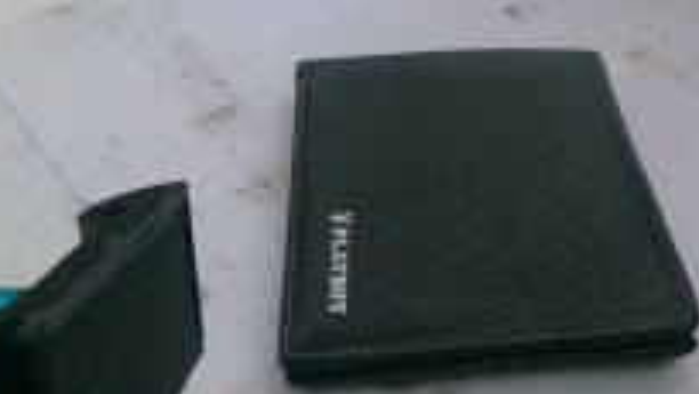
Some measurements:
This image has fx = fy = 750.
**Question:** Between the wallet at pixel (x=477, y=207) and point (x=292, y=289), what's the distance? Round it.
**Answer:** 5 centimeters.

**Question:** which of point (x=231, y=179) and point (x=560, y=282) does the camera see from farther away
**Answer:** Point (x=231, y=179).

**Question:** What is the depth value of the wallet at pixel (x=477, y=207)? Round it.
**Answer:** 20 centimeters.

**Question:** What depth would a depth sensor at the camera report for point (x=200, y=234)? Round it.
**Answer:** 22 centimeters.

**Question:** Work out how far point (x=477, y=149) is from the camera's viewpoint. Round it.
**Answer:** 21 centimeters.

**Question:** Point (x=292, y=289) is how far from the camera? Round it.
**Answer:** 18 centimeters.

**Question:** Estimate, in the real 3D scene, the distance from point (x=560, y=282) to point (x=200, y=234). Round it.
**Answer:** 10 centimeters.

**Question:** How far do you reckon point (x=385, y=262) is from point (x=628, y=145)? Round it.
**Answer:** 8 centimeters.

